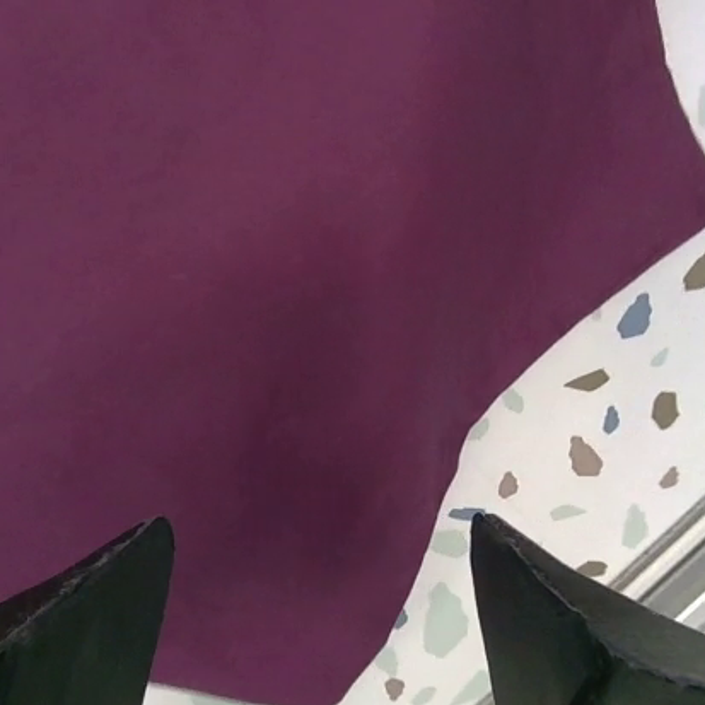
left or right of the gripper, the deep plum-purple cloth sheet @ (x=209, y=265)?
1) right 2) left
2) left
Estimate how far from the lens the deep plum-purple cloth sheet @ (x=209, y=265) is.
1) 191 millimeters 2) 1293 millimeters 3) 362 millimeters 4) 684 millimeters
1) 191 millimeters
